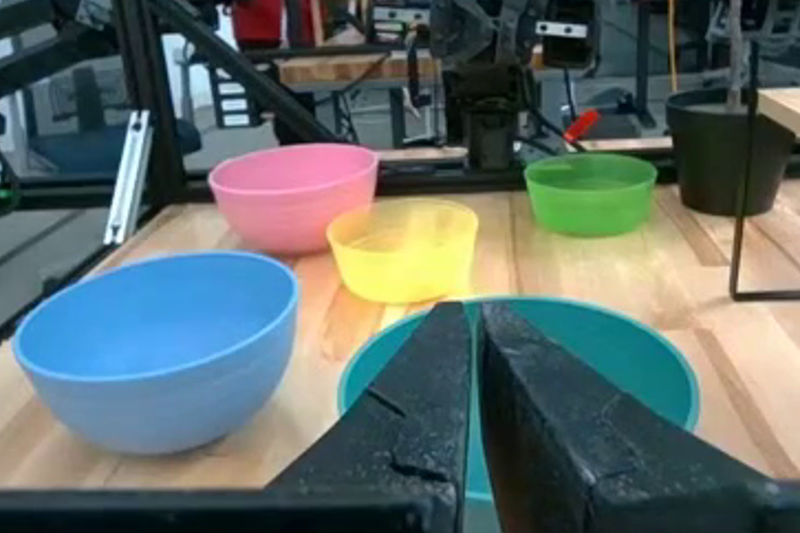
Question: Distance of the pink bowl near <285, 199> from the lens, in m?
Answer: 0.581 m

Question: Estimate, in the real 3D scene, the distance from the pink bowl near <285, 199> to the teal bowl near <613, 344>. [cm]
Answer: 32.1 cm

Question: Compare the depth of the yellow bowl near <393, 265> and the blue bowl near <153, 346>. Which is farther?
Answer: the yellow bowl

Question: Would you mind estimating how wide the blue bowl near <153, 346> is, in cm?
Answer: 12.3 cm

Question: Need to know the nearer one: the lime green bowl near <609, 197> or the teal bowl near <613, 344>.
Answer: the teal bowl

